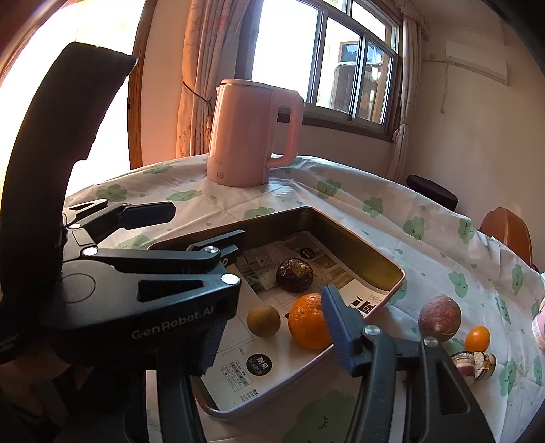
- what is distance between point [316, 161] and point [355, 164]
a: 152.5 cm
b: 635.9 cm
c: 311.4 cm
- a
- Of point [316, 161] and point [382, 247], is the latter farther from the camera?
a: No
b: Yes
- a
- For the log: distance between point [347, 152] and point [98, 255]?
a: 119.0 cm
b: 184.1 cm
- b
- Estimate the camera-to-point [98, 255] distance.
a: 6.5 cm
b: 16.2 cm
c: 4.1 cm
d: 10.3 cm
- a
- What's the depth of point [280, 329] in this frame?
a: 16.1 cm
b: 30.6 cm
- a
